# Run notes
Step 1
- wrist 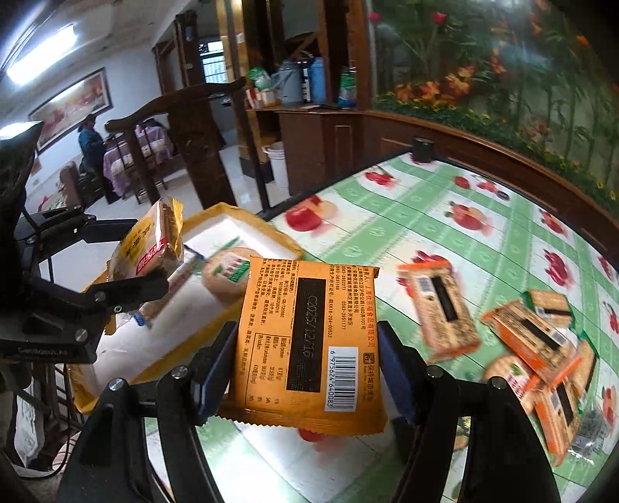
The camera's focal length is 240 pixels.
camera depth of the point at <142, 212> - 2.07 metres
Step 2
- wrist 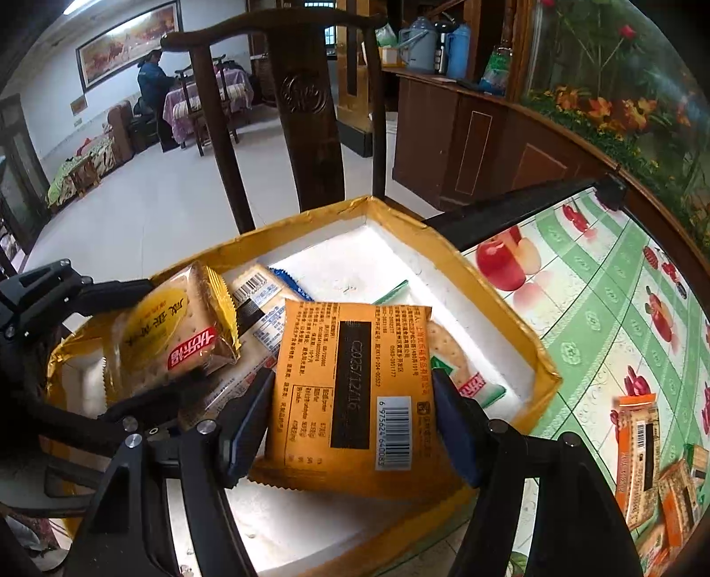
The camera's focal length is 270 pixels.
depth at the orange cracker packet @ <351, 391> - 0.11 metres
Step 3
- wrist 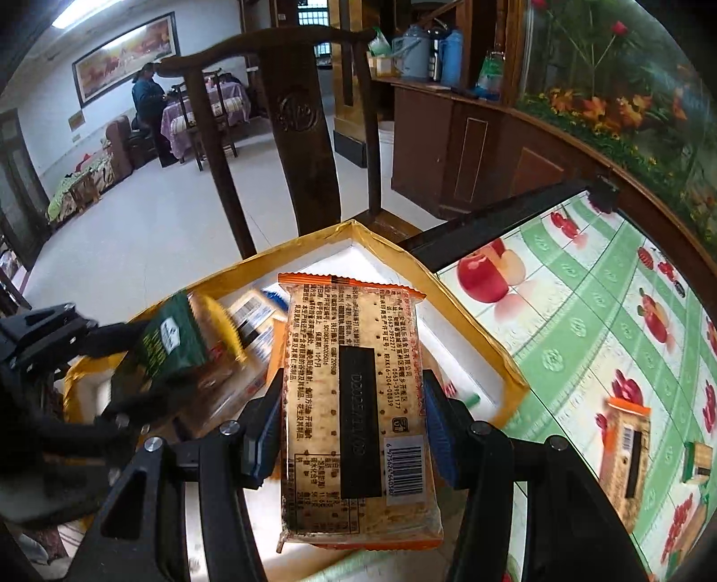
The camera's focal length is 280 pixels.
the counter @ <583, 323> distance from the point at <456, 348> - 0.16 metres
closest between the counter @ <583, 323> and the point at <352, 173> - The counter @ <583, 323>
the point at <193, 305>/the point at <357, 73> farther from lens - The point at <357, 73>
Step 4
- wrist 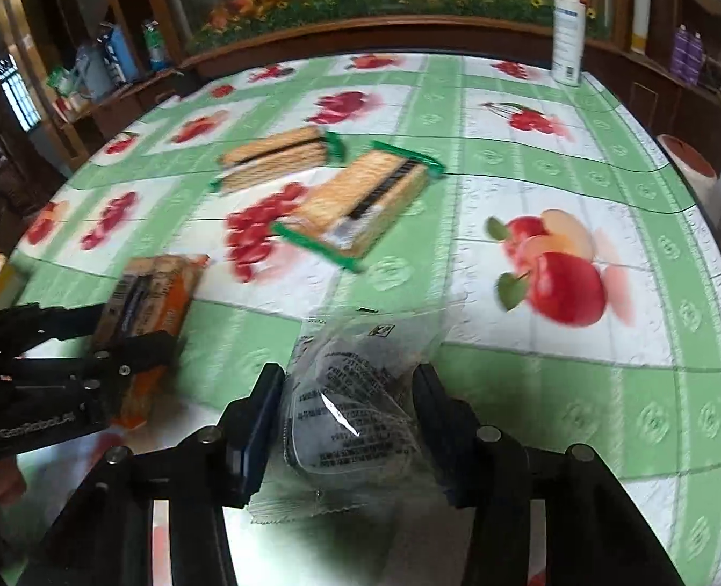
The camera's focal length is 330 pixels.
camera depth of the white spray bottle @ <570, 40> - 0.28 metres
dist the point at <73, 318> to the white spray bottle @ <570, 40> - 0.60 metres
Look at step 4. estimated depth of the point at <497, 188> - 0.21 metres
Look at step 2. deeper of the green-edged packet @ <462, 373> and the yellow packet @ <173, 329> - The green-edged packet
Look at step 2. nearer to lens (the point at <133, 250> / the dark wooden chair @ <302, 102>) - The dark wooden chair @ <302, 102>
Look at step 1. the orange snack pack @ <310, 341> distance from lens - 0.11 metres
